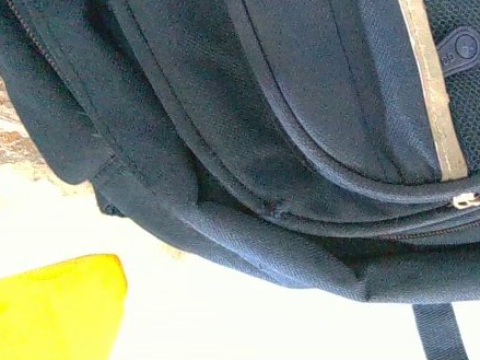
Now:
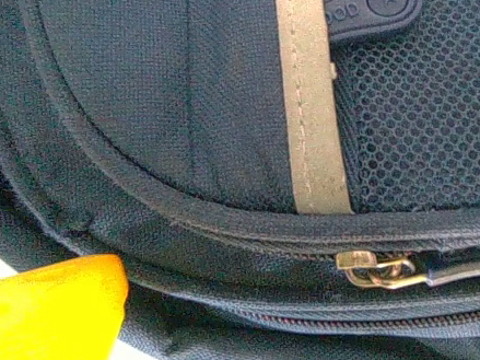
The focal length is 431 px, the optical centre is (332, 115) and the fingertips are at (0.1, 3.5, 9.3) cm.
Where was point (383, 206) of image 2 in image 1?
[479, 169]
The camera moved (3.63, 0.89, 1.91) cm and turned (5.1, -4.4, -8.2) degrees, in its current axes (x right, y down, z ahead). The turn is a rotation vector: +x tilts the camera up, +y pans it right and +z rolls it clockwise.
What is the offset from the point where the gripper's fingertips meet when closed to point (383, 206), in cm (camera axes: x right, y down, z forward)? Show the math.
In image 1: (479, 169)
Lens distortion: small
Corrected for the turn = (479, 169) rotated by (-5.1, 4.4, 8.2) degrees = (507, 235)
Disparity in x = 507 − 383 = 124 px
Pixels from centre = 507 − 332 = 175 px
Depth = (focal length × move right − pixels from centre × move ahead) ÷ disparity = (431 × 3.63 − 175 × 1.91) ÷ 124 = (1564.53 − 334.25) ÷ 124 = 1230.28 ÷ 124 = 9.9 cm
Right of the camera = (x − centre x) × depth ÷ focal length = (383 − 332) × 9.9 ÷ 431 = 1.2 cm
Down from the camera = (y − centre y) × depth ÷ focal length = (206 − 115) × 9.9 ÷ 431 = 2.1 cm
Offset = (right, down, depth) − fingertips = (1.2, 2.1, 9.9) − (0.1, 3.5, 9.3) = (1.1, -1.4, 0.6) cm
Between the fingers? maybe
